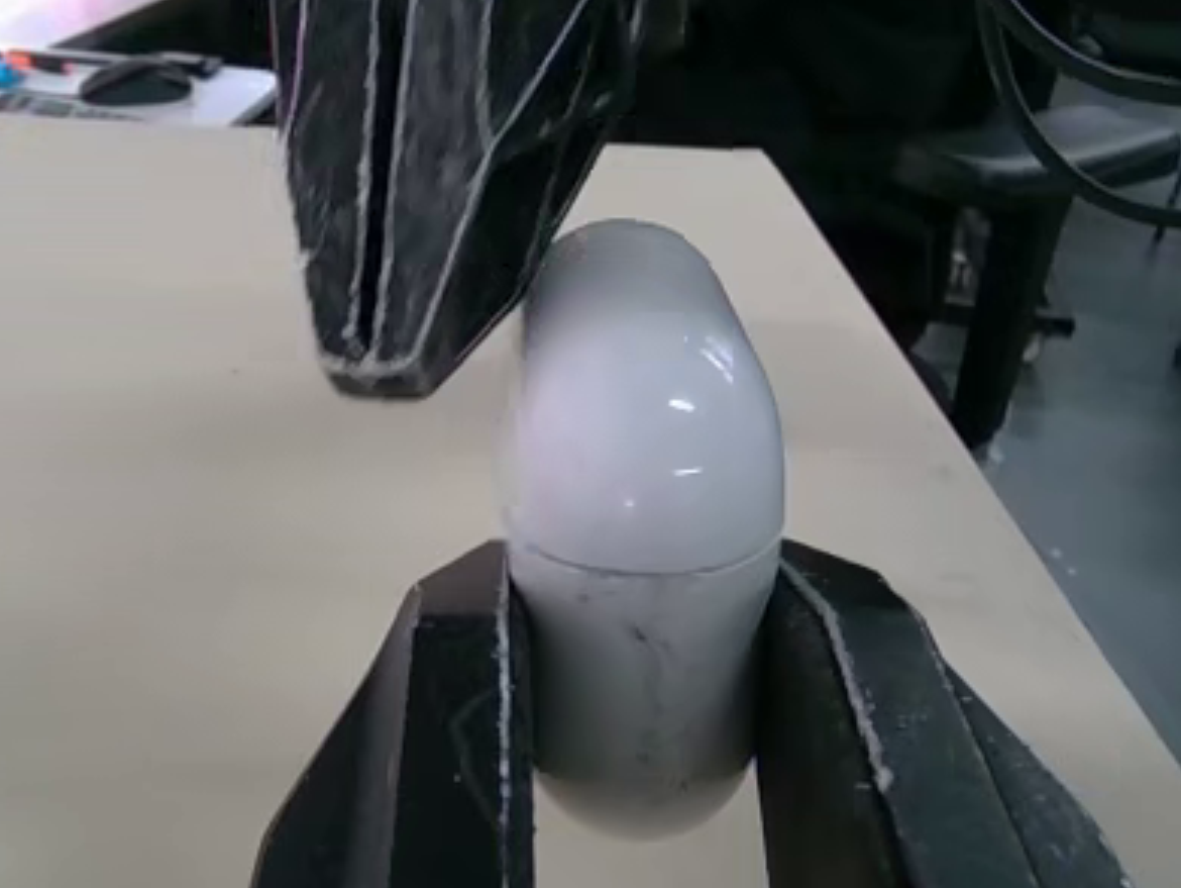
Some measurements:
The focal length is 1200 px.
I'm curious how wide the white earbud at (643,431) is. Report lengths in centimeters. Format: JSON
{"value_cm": 1.8}
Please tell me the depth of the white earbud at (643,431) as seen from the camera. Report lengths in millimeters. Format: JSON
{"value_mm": 76}
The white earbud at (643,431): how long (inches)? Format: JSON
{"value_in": 1.8}
